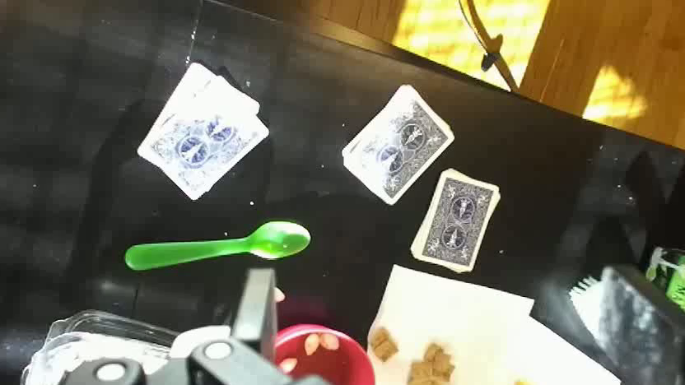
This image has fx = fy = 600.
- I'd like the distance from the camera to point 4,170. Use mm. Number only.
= 477
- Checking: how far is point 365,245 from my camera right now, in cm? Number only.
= 56.9
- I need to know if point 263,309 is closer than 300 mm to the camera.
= Yes.
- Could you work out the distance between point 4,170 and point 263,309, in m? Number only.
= 0.430
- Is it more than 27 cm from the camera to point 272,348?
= No.
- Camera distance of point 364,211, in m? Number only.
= 0.563
